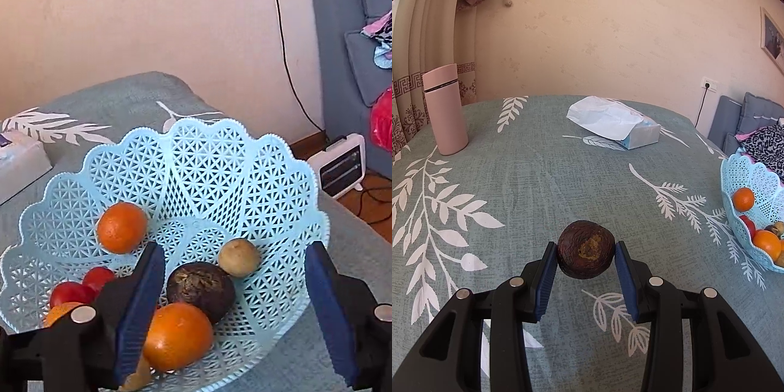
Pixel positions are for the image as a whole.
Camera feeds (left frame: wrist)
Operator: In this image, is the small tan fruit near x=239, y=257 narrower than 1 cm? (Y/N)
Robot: N
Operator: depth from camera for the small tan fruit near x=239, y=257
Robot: Around 20 cm
